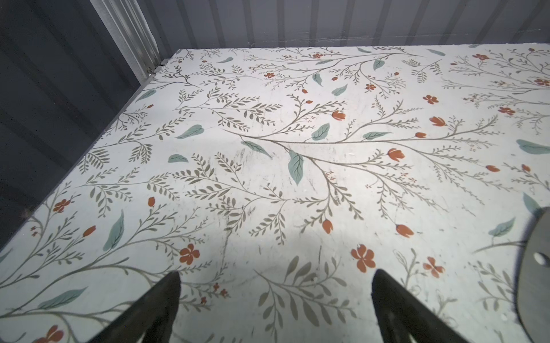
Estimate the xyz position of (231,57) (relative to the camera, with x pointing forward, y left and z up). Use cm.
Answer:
(33.3, 7.6, 18.4)

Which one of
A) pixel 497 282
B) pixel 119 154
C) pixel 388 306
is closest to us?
pixel 388 306

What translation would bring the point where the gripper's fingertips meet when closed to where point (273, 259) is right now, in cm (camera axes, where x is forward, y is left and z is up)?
(4.6, 0.0, -0.9)

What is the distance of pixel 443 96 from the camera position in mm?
238

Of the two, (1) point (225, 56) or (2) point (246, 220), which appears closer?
(2) point (246, 220)

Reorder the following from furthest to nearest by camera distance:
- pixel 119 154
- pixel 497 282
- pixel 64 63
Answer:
pixel 64 63
pixel 119 154
pixel 497 282

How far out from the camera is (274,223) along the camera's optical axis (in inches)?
6.14

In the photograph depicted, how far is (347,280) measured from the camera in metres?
0.130

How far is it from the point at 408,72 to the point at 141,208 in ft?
1.191

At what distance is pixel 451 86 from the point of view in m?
0.249

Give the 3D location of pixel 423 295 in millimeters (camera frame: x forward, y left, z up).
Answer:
(122, -94, -74)

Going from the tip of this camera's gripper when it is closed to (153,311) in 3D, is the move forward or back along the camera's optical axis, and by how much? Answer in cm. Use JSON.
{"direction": "back", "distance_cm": 2.0}

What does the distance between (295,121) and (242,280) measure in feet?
0.539

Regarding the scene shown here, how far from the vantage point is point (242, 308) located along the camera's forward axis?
4.90 inches

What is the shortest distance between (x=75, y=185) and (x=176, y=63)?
23.8 centimetres

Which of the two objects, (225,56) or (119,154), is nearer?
(119,154)

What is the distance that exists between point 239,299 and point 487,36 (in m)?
0.521

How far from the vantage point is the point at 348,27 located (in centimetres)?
33.4

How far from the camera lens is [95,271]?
14.3 cm

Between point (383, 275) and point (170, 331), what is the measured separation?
98mm

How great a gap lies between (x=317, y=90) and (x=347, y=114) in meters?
0.059

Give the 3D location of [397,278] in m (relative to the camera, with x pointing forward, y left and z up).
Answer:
(0.129, -0.082, -0.067)

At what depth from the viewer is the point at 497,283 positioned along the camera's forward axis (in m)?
0.124

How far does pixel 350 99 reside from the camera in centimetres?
24.5

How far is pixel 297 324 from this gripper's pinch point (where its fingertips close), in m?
0.046

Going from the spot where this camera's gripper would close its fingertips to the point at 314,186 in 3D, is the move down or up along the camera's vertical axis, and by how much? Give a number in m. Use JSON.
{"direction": "up", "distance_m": 0.038}

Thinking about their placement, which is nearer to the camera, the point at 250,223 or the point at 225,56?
the point at 250,223
